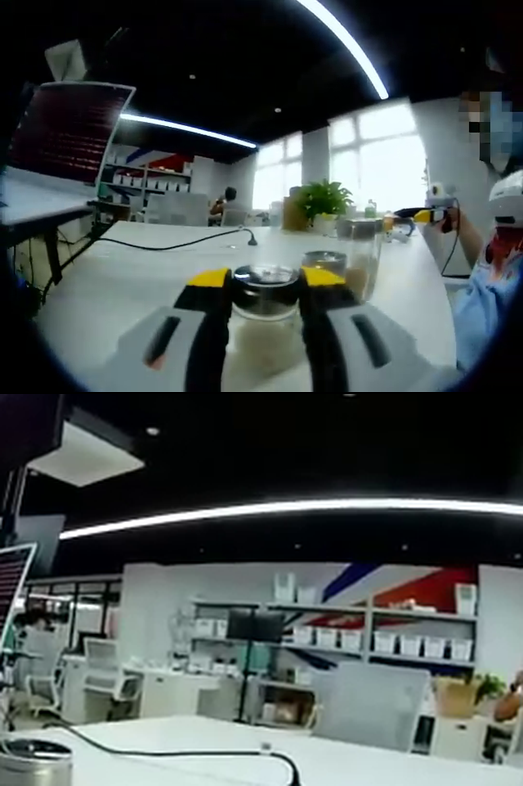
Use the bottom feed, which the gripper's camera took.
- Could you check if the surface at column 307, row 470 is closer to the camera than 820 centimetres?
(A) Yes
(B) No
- A
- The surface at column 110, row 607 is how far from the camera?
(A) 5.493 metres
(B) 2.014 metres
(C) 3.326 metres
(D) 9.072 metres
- A
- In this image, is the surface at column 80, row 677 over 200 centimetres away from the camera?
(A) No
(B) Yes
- B
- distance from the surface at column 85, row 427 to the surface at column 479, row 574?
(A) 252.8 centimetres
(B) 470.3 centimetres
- B
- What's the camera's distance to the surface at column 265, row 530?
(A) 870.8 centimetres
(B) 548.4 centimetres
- B
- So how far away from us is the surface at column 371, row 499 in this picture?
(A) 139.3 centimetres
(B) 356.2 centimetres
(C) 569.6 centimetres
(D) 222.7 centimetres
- B
